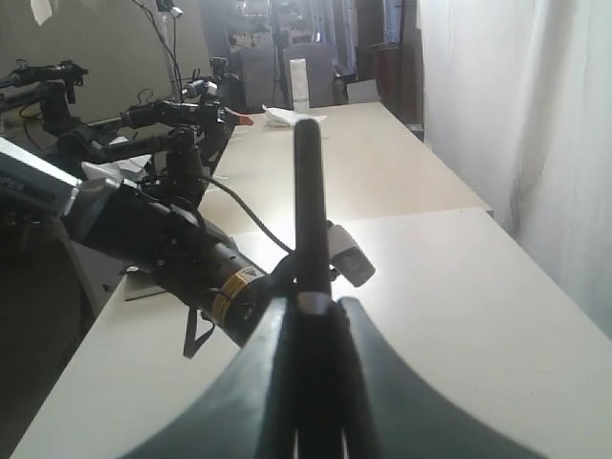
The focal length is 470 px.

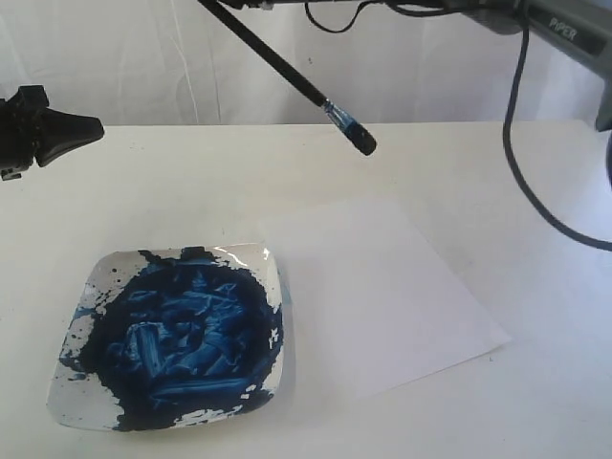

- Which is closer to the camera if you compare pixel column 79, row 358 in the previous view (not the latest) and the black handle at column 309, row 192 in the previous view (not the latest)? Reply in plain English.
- For pixel column 79, row 358 in the previous view (not the latest) versus the black handle at column 309, row 192 in the previous view (not the latest), closer to the camera is the black handle at column 309, row 192 in the previous view (not the latest).
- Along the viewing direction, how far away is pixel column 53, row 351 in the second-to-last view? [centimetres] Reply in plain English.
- The camera's distance to pixel column 53, row 351 in the second-to-last view comes out to 211.0 centimeters.
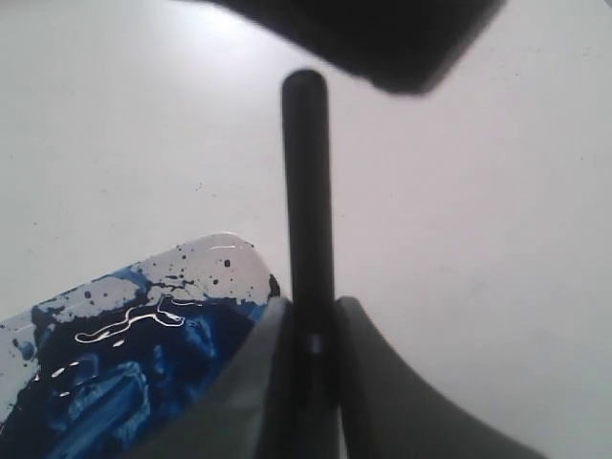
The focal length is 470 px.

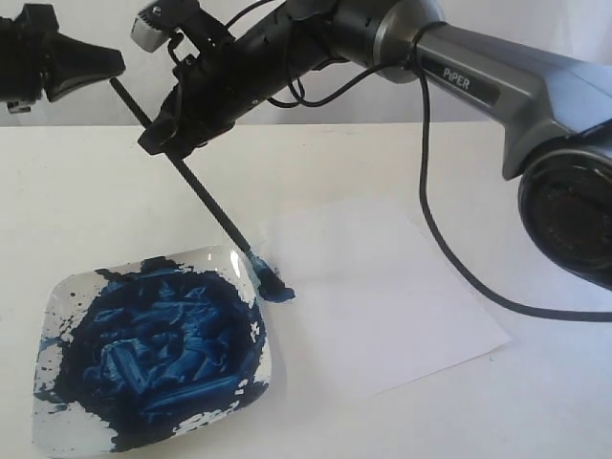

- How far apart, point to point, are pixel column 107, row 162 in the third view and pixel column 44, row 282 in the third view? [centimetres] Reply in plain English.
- Measured point to point, pixel column 107, row 162 in the third view and pixel column 44, row 282 in the third view are 11.8 centimeters apart.
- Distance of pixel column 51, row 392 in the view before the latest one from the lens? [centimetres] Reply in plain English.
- Pixel column 51, row 392 in the view before the latest one lies at roughly 30.6 centimeters from the camera.
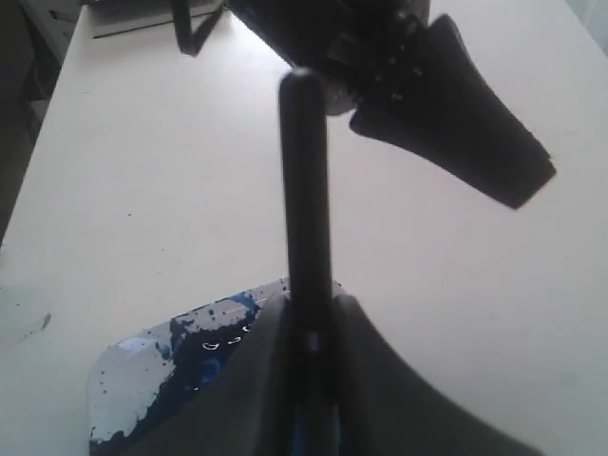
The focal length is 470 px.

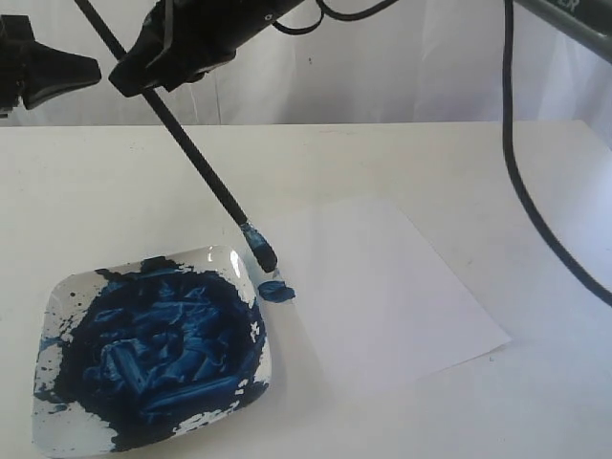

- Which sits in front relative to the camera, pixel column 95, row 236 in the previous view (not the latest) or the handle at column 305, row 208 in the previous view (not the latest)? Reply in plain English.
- Weighing pixel column 95, row 236 in the previous view (not the latest) against the handle at column 305, row 208 in the previous view (not the latest) for camera distance, the nearer is the handle at column 305, row 208 in the previous view (not the latest).
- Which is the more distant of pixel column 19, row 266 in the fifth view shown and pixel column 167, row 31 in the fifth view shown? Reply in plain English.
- Comparing pixel column 19, row 266 in the fifth view shown with pixel column 167, row 31 in the fifth view shown, the object at greater depth is pixel column 167, row 31 in the fifth view shown.
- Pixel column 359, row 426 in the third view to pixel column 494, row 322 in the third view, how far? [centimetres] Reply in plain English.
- The distance from pixel column 359, row 426 in the third view to pixel column 494, row 322 in the third view is 27.5 centimeters.
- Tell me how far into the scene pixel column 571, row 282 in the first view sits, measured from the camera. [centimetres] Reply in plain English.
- Pixel column 571, row 282 in the first view appears at a camera distance of 95.3 centimeters.
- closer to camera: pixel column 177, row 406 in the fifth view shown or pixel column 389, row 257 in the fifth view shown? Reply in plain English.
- Of pixel column 389, row 257 in the fifth view shown and pixel column 177, row 406 in the fifth view shown, the one nearer the lens is pixel column 177, row 406 in the fifth view shown.
